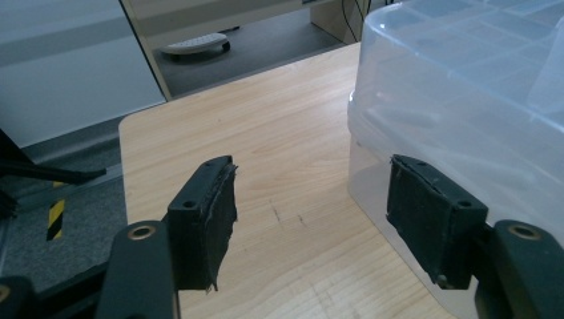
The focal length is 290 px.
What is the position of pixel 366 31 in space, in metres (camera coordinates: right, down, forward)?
(0.059, -0.091, 0.203)

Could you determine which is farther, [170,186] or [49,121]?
[49,121]

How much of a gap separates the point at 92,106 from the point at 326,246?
55.92 inches

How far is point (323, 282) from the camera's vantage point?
9.98 inches

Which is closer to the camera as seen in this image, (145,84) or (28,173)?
(28,173)

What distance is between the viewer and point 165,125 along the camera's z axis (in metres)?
0.43

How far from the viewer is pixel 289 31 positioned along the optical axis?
2.06m

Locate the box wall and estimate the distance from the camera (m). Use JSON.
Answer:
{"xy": [480, 100], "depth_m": 0.154}

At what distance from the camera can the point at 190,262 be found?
0.07 m

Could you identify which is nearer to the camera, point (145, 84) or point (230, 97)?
point (230, 97)

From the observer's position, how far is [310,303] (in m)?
0.24

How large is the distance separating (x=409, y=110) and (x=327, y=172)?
158 mm

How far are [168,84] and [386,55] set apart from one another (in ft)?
5.63

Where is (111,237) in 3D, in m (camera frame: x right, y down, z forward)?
(-0.598, 0.273, 1.000)

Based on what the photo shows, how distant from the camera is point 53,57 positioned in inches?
44.60

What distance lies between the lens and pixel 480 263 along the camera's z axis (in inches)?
2.68

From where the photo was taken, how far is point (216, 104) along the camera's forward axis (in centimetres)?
45.8

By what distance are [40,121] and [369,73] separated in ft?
5.04
